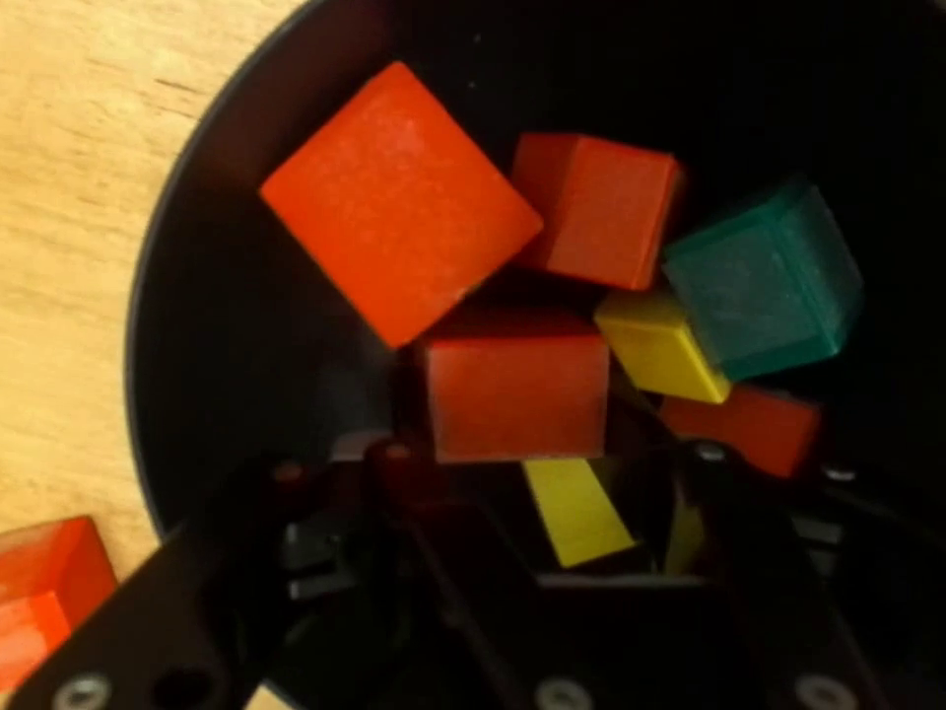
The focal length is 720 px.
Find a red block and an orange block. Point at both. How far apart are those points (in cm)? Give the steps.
Red block: pixel (598, 183), depth ~ 15.2 cm
Orange block: pixel (392, 198), depth ~ 14.7 cm
Difference across the image ~ 4.4 cm
Depth difference = 15.2 - 14.7 = 0.5 cm
Total distance = sqrt(difference across the image**2 + depth difference**2) = sqrt(4.4**2 + 0.5**2) = 4.4 cm
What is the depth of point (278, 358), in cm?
17.3
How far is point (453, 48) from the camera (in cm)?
15.4
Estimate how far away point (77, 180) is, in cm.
19.0
